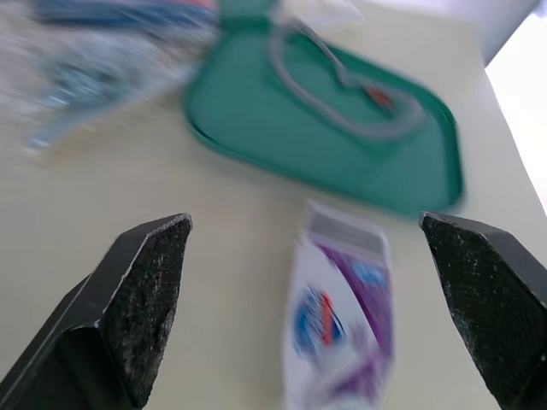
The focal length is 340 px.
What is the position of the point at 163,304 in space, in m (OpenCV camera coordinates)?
(-0.026, 0.024, 0.079)

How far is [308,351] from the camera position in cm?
16.6

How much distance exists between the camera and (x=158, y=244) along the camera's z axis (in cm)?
7.7

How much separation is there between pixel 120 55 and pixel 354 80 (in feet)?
0.795

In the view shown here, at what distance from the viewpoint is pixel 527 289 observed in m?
0.059

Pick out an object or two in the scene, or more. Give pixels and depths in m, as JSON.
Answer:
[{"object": "soap pack", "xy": [342, 317], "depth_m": 0.176}]

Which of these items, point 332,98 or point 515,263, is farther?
point 332,98

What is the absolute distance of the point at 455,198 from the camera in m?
0.304

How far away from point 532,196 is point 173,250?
0.379 m

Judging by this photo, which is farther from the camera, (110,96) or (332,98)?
(332,98)

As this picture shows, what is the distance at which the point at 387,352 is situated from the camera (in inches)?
6.66

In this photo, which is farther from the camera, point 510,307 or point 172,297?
point 172,297

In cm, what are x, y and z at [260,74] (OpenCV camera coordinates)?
(-1.5, -13.4, 34.3)

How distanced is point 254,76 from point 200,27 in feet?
0.254

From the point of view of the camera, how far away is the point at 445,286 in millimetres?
88

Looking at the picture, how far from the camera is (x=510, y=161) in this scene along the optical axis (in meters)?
0.361

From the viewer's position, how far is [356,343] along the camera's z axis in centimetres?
17.0

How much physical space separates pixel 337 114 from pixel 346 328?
23.2cm
